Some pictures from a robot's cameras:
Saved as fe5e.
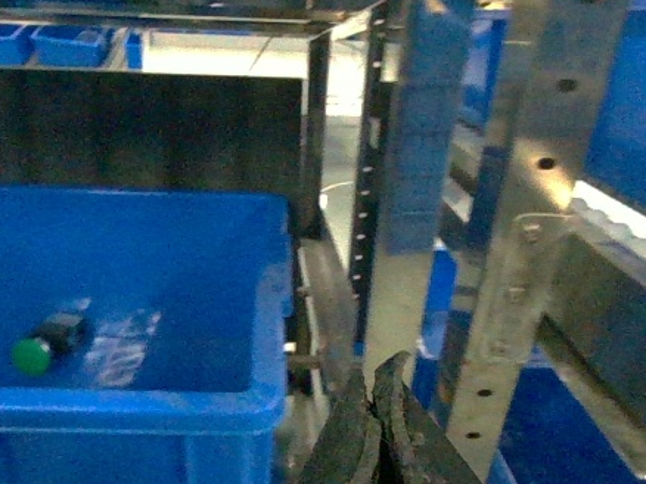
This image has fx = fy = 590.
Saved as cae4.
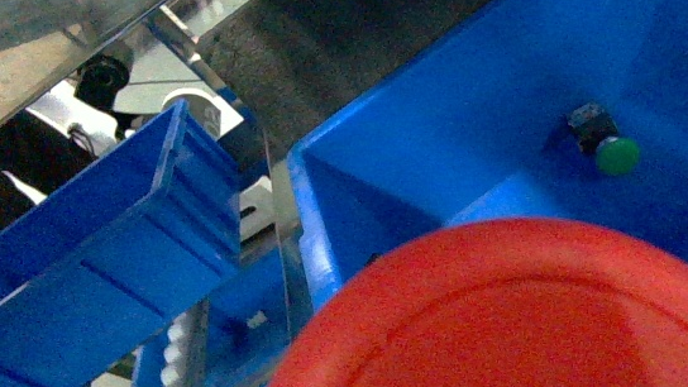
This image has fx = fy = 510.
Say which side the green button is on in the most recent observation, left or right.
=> right
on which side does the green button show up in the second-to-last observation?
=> left
